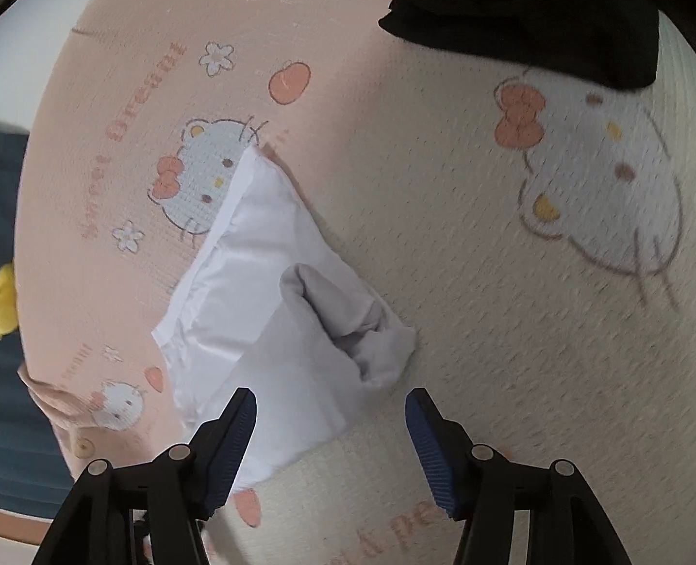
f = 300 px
Q1. Could you tell me how far apart pixel (206, 111) and pixel (379, 311) really are (cm)? Round it. Number only.
A1. 38

Q2. Pixel (444, 443) or pixel (170, 349), which one's closer?
A2. pixel (444, 443)

Q3. How far into the scene is pixel (383, 191), counting from the camera (cm)? Round it. Number only.
A3. 20

Q4. Given 22 centimetres, is pixel (379, 311) nearer the camera than that?
A4. Yes.

Q5. checking depth order, pixel (104, 261) or pixel (477, 485) nearer the camera?
A5. pixel (477, 485)

Q6. Tell me how far into the scene pixel (206, 111) sits, measured from the camera. Measure in cm. Round it. Number only.
A6. 34

